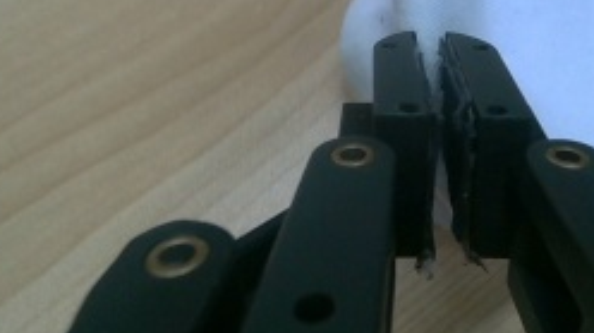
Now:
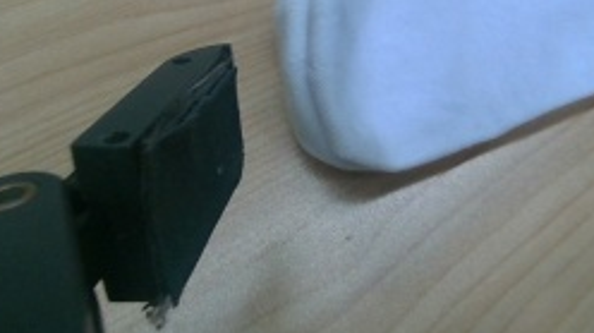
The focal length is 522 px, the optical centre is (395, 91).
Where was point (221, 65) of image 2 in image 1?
on the gripper
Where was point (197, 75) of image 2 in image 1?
on the gripper
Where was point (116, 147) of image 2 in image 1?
on the gripper
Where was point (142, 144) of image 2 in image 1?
on the gripper
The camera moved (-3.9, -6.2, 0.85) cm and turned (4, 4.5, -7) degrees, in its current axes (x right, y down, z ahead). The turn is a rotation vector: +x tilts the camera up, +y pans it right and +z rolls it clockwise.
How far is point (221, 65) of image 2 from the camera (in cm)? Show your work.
In image 1: it moves with the camera, so can't triangulate
Estimated depth ≈ 9.6 cm
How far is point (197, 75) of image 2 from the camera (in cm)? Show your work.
In image 1: it moves with the camera, so can't triangulate
Estimated depth ≈ 8.8 cm
